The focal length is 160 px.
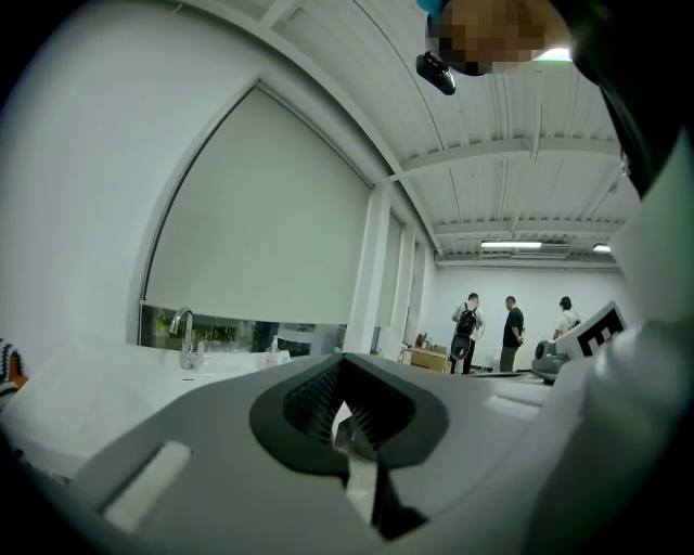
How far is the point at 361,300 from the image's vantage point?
1.558 meters

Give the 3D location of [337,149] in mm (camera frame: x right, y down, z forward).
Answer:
(-22, -1188, 1337)

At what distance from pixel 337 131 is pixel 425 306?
326.4 cm

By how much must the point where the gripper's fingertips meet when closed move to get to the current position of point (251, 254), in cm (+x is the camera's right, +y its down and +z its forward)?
(-51.2, -16.7, 75.2)

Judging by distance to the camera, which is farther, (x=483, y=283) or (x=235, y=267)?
(x=483, y=283)

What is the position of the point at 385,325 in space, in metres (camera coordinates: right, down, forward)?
(0.630, 0.719, 2.190)

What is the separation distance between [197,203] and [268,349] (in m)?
0.792

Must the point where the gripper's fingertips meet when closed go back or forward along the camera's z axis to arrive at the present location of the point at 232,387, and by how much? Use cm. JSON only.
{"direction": "back", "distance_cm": 5.1}

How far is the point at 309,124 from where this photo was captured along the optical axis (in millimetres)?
1075

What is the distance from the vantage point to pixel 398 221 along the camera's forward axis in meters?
2.441

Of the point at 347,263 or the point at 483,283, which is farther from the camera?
the point at 483,283

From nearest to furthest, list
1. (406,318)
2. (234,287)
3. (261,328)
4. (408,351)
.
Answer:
(234,287), (261,328), (408,351), (406,318)

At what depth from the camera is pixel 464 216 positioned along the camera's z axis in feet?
7.770

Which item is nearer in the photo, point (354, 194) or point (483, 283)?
point (354, 194)

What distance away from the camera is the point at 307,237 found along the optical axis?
3.801 ft

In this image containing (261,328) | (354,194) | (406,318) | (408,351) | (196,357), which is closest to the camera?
(196,357)

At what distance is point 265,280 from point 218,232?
0.373 metres

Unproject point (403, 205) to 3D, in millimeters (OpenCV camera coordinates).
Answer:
(887, -962, 2110)

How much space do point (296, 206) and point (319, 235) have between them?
279mm

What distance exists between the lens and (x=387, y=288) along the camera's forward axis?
2.186 m

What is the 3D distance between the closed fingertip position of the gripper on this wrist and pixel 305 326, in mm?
1908

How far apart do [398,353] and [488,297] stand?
2.808 meters

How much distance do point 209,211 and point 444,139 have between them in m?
2.129

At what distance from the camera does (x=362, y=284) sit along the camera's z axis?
159.1cm

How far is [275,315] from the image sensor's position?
38.86 inches

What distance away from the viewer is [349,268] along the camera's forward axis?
60.16 inches

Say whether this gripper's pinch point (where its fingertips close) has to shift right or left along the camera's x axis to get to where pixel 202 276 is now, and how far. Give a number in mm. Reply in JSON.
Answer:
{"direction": "left", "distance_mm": 687}
